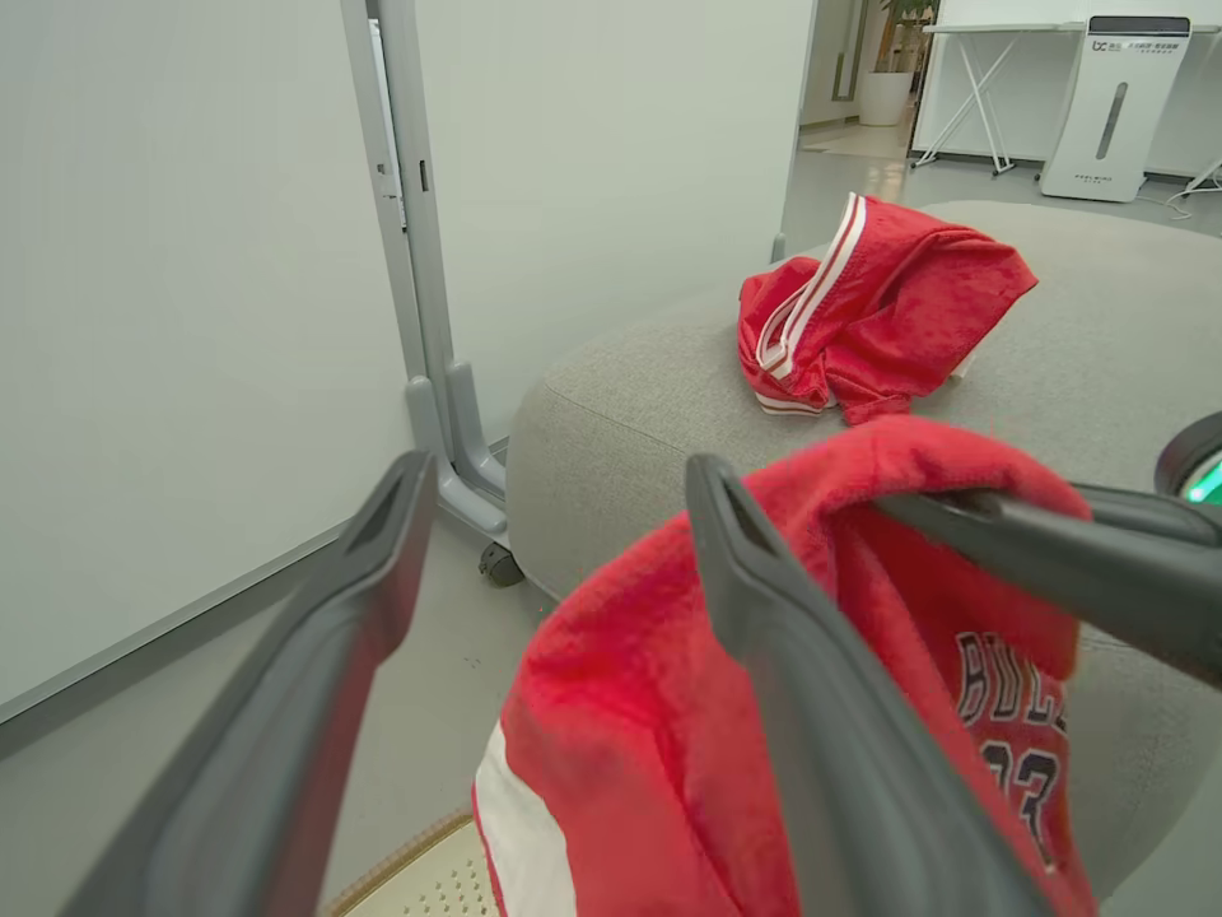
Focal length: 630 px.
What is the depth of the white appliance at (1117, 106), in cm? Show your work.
Actual span: about 37.1 cm
Edges: (1070, 92), (1158, 120)
Apparent span = sqrt((1158 - 1070)^2 + (120 - 92)^2) = 92 px
Distance from the camera = focal length * actual span / apparent span = 630 * 37.1 / 92 = 254.1 cm
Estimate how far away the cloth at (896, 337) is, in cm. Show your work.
Actual span: about 12.0 cm
Edges: (827, 253), (936, 387)
Apparent span = sqrt((936 - 827)^2 + (387 - 253)^2) = 173 px
Distance from the camera = focal length * actual span / apparent span = 630 * 12.0 / 173 = 43.7 cm
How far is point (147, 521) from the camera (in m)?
0.642
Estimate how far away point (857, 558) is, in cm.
13.6
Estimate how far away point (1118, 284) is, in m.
0.666
